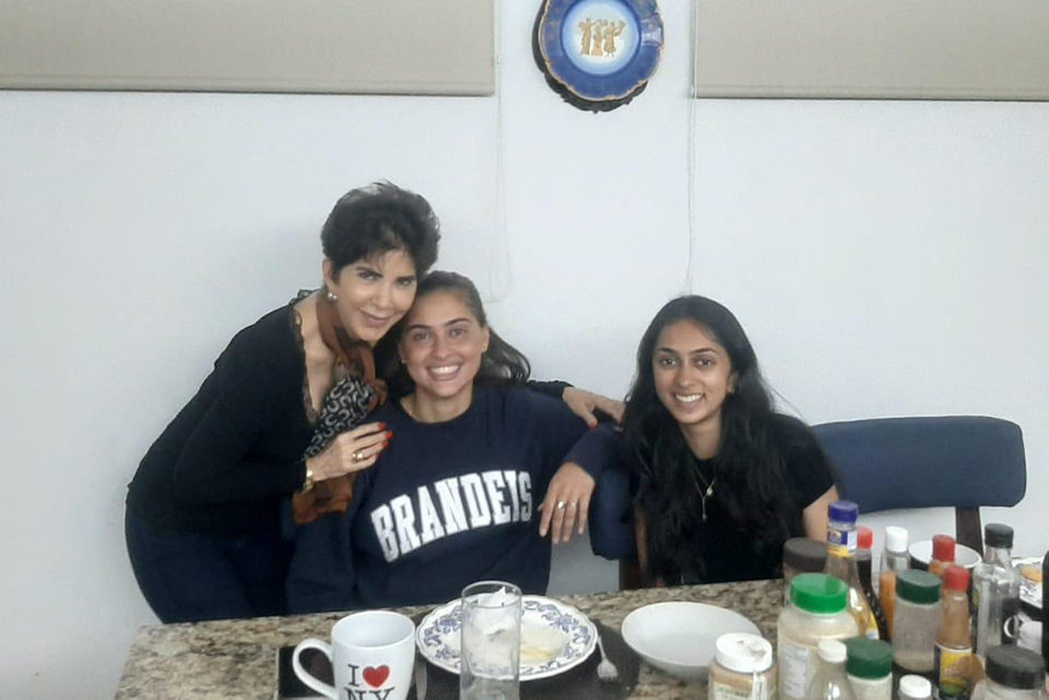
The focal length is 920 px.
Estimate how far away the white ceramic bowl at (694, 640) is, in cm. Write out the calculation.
Edge pixels: (623, 619), (760, 634)
True span ≈ 17.0 cm
Span in the image = √((760 - 623)² + (634 - 619)²) = 138 px
Distance from the camera = focal length × true span / span in the image = 920 × 17.0 / 138 = 113.3 cm
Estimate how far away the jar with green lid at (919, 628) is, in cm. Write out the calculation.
Edge pixels: (921, 570), (910, 672)
True span ≈ 11.3 cm
Span in the image = √((921 - 910)² + (672 - 570)²) = 103 px
Distance from the camera = focal length × true span / span in the image = 920 × 11.3 / 103 = 100.9 cm
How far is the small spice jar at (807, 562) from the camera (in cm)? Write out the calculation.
Edge pixels: (787, 541), (787, 600)
True span ≈ 6.8 cm
Span in the image = 600 - 541 = 59 px
Distance from the camera = focal length × true span / span in the image = 920 × 6.8 / 59 = 106.0 cm
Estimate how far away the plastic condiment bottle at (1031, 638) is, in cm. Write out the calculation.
Edge pixels: (1030, 619), (1030, 650)
True span ≈ 3.1 cm
Span in the image = 650 - 619 = 31 px
Distance from the camera = focal length × true span / span in the image = 920 × 3.1 / 31 = 92.0 cm
